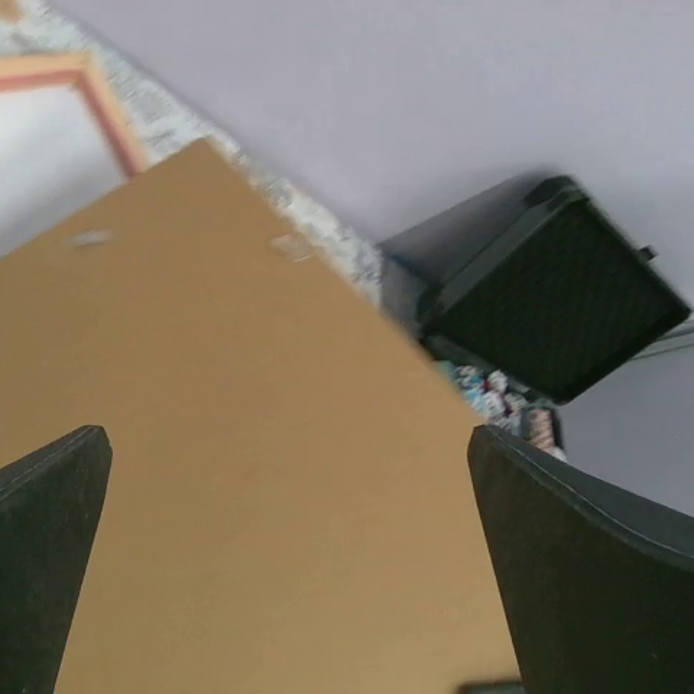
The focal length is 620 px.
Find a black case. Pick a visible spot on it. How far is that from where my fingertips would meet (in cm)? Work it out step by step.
Where the fingertips would meet: at (291, 432), depth ≈ 14.9 cm
Black case: at (555, 304), depth ≈ 70.2 cm
Ahead = object depth - fingertip depth = 70.2 - 14.9 = 55.3 cm
Right of the fingertips ≈ 29.1 cm
Down from the fingertips ≈ -7.5 cm
Straight-line distance = sqrt(ahead^2 + right^2 + down^2) = sqrt(55.3^2 + 29.1^2 + (-7.5)^2) = 62.9 cm
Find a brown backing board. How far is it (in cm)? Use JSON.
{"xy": [291, 574], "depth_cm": 32.7}
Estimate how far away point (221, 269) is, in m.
0.383
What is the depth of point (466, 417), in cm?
39.8
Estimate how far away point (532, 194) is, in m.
0.620
